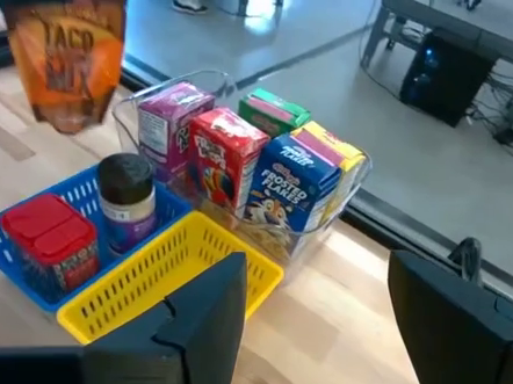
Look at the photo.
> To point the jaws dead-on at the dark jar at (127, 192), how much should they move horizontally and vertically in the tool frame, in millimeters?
145 mm left and 42 mm down
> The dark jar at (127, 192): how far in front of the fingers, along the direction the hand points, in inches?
7.8 in
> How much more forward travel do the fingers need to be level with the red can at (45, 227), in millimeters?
174 mm
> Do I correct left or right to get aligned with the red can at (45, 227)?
left
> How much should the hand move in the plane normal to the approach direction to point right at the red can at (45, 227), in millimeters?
203 mm left and 64 mm down
